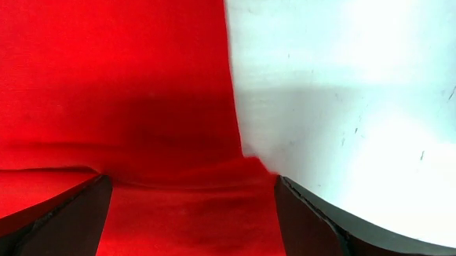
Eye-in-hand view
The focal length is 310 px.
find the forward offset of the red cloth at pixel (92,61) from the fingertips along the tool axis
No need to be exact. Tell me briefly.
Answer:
That'd be 0.03 m.
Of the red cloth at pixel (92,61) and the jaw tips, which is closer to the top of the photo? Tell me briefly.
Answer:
The red cloth at pixel (92,61) is nearer the top of the photo than the jaw tips.
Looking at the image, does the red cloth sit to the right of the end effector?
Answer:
no
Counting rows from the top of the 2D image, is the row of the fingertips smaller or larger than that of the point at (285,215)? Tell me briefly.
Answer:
The row number is smaller for the fingertips.
